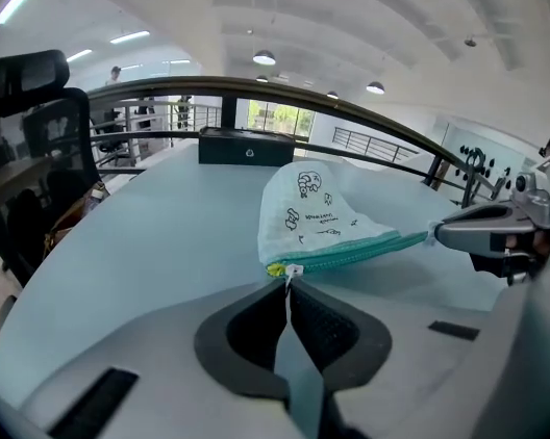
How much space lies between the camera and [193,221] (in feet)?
0.655

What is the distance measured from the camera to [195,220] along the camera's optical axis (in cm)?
20.2

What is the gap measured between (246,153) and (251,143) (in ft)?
0.094

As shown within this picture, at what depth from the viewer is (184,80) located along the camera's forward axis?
1.369 ft

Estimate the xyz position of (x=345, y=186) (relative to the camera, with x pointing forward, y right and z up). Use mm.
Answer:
(381, 184, 84)

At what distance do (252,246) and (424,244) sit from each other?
0.978ft

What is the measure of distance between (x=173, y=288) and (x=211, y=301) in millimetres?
38

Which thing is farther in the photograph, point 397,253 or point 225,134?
point 225,134

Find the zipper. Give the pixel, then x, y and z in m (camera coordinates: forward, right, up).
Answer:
(361, 249), at (0.141, 0.085, -0.031)

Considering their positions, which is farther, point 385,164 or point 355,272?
point 385,164

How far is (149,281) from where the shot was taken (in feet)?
0.411

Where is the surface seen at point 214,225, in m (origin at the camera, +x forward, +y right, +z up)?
(0.199, -0.079, -0.008)

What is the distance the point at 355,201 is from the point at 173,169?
418 millimetres

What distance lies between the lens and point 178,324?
0.119m

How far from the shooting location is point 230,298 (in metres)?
0.134

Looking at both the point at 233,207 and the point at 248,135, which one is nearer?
the point at 233,207

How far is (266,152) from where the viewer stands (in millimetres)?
378

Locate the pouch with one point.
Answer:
(314, 211)

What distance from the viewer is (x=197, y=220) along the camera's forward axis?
0.664 ft
